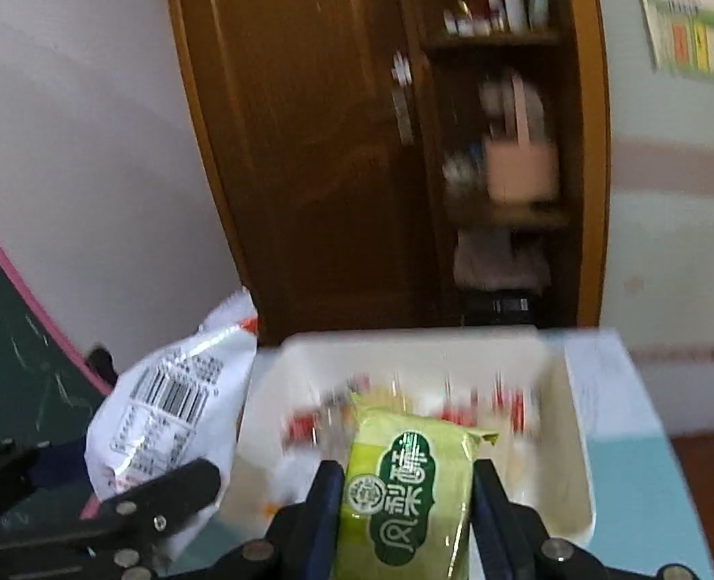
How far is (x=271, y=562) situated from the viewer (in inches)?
2.71

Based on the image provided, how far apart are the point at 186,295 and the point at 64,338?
2.474 ft

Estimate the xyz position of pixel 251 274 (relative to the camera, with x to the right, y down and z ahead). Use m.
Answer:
(-0.461, -0.077, 1.780)

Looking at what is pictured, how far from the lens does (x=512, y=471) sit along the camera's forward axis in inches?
12.92

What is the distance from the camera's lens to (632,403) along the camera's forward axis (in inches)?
15.13

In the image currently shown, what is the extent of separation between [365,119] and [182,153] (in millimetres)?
685

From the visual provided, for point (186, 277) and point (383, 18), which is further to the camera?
point (186, 277)

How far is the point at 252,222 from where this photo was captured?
1.664m

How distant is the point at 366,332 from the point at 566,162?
1.177 m

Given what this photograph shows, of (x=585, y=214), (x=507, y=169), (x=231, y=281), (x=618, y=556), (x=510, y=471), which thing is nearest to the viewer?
(x=618, y=556)

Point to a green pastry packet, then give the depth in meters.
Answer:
(404, 507), 0.098 meters

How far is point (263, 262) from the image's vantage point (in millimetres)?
1740

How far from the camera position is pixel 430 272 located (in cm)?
160.5

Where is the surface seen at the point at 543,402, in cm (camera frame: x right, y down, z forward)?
(20.2, 11.9, 40.6)

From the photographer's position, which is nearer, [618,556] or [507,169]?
[618,556]

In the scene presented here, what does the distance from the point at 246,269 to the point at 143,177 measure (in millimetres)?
664

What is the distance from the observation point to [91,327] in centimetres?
99.3

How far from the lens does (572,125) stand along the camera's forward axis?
0.725m
